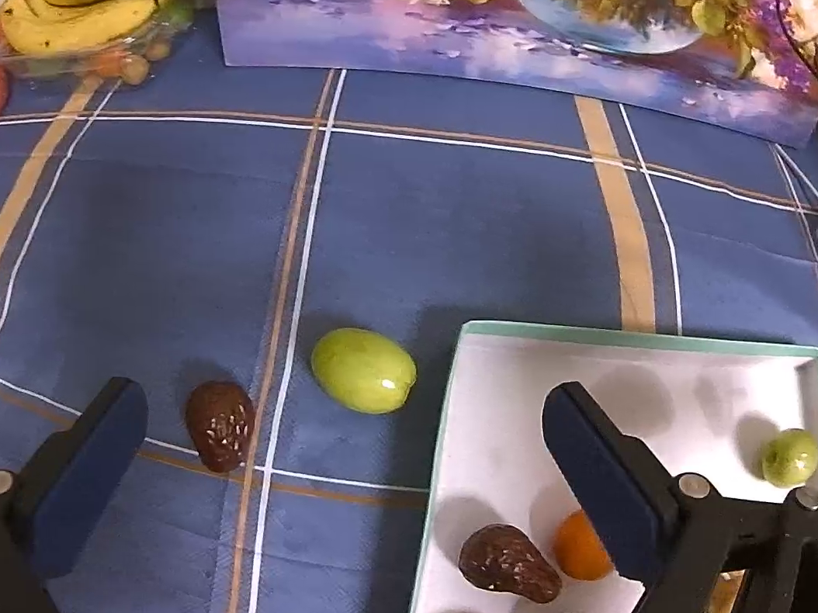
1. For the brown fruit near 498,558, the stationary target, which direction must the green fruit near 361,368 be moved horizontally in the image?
Right
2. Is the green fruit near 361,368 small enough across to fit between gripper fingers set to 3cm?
No
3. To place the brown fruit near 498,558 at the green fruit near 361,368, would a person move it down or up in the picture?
Up
